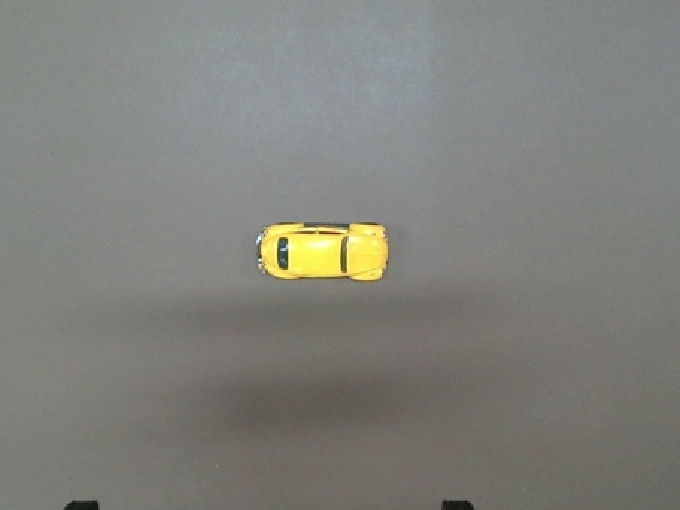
Can you measure the spot at pixel (442, 103) to the spot at pixel (102, 185) in centimeters?
29.5 centimetres
Can you measure the spot at pixel (503, 373) to the spot at pixel (615, 123) in centimeters?
23.2 centimetres
Can you measure the spot at pixel (149, 30) to the spot at pixel (139, 336) in centimeters?
25.8 centimetres
How far back from the lens is the spot at pixel (615, 123) in centimeters?
49.9 centimetres
does the spot at pixel (139, 336) sit further than 20 centimetres away from the lens
Yes or no?
Yes
What depth would a depth sensor at the camera report for the spot at pixel (149, 30) in centimeters?
47.4 centimetres
Say the depth of the spot at pixel (503, 373). In centimeters, please.
52.2 centimetres
